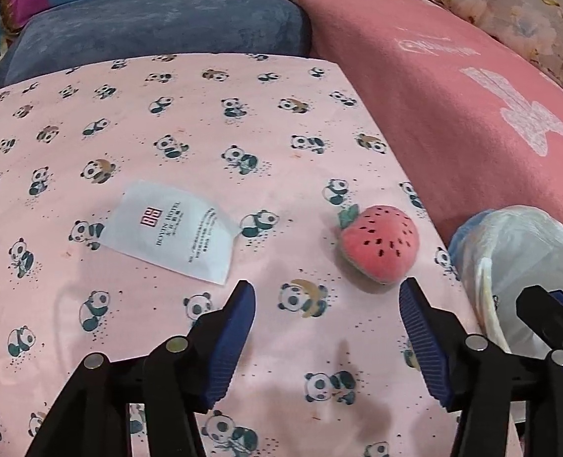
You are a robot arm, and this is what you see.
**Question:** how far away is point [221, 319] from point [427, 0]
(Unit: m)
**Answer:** About 1.223 meters.

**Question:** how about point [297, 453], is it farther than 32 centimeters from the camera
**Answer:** No

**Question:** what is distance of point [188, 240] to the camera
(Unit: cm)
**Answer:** Around 21.7 centimeters.

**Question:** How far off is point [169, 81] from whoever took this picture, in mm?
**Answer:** Looks like 339 millimeters.

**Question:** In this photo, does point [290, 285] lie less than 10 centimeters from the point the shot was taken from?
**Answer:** No

